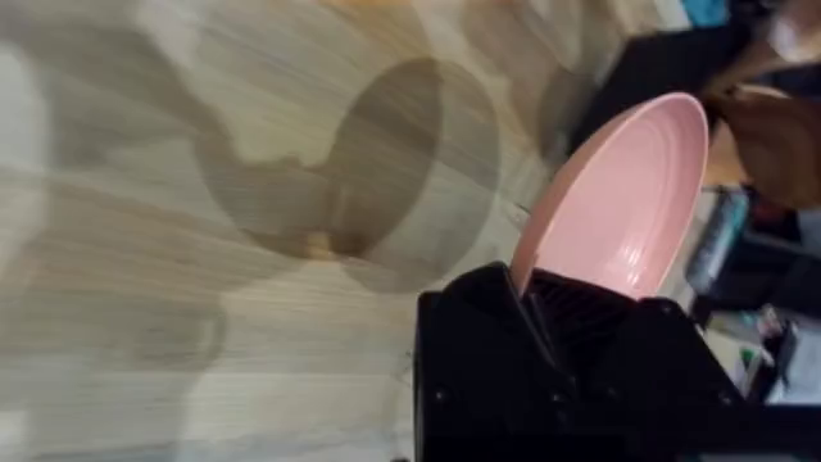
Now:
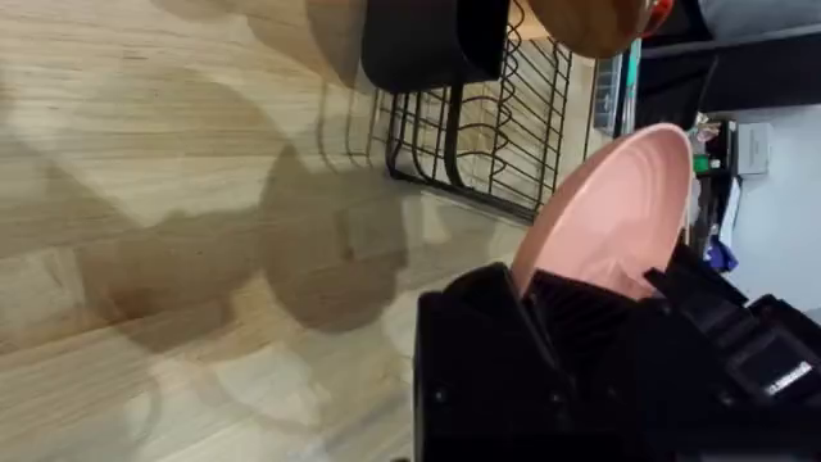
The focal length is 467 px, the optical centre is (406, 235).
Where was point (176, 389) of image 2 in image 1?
[347, 324]
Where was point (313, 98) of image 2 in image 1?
[516, 153]
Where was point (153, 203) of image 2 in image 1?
[401, 180]
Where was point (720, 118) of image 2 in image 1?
[785, 320]
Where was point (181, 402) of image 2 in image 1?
[345, 336]
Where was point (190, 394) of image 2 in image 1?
[352, 334]
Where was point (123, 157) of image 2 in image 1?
[402, 140]
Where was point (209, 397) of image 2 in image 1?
[361, 343]
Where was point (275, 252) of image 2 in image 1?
[445, 255]
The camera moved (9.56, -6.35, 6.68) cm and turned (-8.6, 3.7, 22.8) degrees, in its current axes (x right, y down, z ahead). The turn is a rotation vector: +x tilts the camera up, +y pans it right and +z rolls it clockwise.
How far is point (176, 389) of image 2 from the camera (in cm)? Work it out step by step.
Same point in image 1: (347, 324)
Lens distortion: small
With the camera's turn undone = (347, 324) rotated by (8.6, -3.7, -22.8) degrees = (343, 277)
Parallax in x = 343 - 176 = 167 px
Pixels from centre = 343 - 406 = -63 px
Depth = (focal length × move right - pixels from centre × move ahead) / parallax = (467 × 9.56 - (-63) × 6.68) / 167 = (4464.52 - (-420.84)) / 167 = 4885.36 / 167 = 29.3 cm
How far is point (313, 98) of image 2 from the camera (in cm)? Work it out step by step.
Same point in image 1: (516, 153)
Lens distortion: small
With the camera's turn undone = (516, 153) rotated by (8.6, -3.7, -22.8) degrees = (434, 49)
Parallax in x = 434 - 313 = 121 px
Pixels from centre = 434 - 406 = 28 px
Depth = (focal length × move right - pixels from centre × move ahead) / parallax = (467 × 9.56 - 28 × 6.68) / 121 = (4464.52 - 187.04) / 121 = 4277.48 / 121 = 35.4 cm
